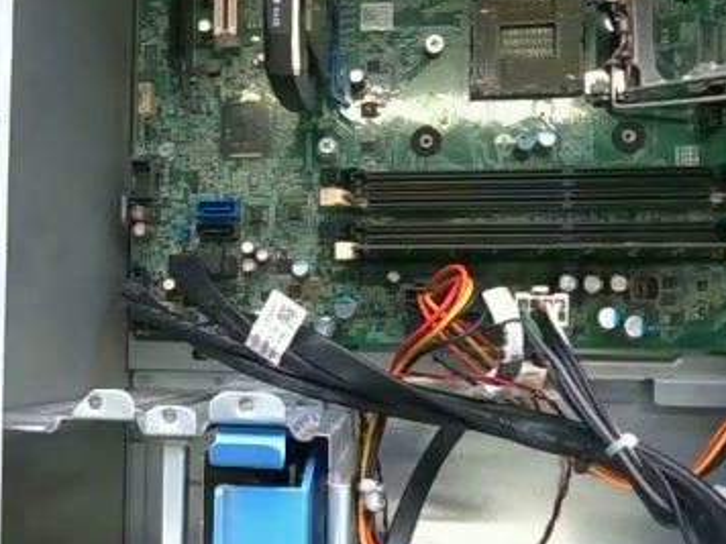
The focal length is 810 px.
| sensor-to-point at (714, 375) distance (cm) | 32 |
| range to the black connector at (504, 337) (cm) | 26 |
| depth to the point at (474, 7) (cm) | 33 |
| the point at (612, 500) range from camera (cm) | 33 |
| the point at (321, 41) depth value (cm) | 29 |
